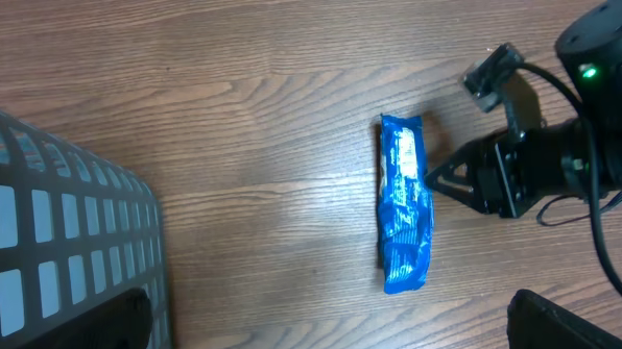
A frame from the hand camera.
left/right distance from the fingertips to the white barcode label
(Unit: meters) right 0.090
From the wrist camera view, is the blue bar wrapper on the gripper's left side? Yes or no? no
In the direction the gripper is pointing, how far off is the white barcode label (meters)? 0.270
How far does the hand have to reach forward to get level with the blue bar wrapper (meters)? 0.245
